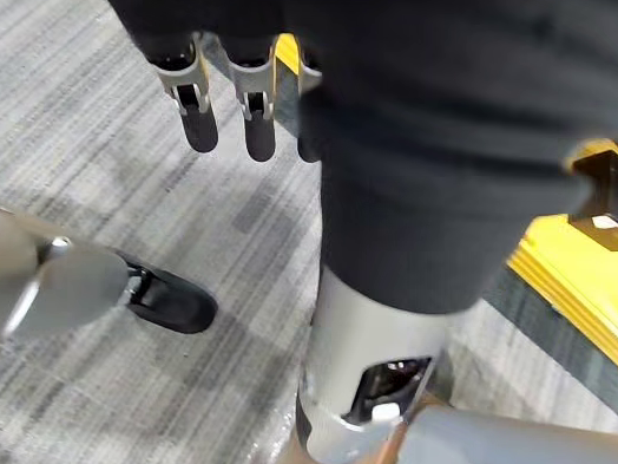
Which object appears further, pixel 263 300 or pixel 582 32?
pixel 263 300

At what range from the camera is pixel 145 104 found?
1.937ft

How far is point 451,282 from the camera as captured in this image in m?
0.066

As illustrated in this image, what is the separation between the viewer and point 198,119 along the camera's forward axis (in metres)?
0.166

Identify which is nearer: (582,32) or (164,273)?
(582,32)

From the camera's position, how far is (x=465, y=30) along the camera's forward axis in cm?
4.8

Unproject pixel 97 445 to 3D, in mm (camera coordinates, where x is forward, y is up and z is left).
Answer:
(474, -292, 290)

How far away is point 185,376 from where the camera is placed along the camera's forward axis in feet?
1.709

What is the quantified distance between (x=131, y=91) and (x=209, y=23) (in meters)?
0.611

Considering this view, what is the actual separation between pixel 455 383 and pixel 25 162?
777 mm

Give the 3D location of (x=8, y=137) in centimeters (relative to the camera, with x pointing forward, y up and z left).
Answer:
(53.0, 14.1, 44.9)

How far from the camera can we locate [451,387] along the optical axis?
2.008 feet

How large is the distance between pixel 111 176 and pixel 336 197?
584 millimetres

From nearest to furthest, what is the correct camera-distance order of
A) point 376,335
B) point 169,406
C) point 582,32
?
point 582,32
point 376,335
point 169,406

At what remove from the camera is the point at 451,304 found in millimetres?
69

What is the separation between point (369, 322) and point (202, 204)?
54.5 cm

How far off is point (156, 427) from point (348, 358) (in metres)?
0.541

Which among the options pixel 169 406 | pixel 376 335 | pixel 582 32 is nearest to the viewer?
pixel 582 32

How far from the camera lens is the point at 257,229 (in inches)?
23.61

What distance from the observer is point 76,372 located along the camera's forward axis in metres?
0.482

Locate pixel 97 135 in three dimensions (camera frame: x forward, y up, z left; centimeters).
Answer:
(55.9, 15.1, 33.2)

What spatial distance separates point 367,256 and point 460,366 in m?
0.661

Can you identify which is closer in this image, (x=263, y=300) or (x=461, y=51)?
(x=461, y=51)
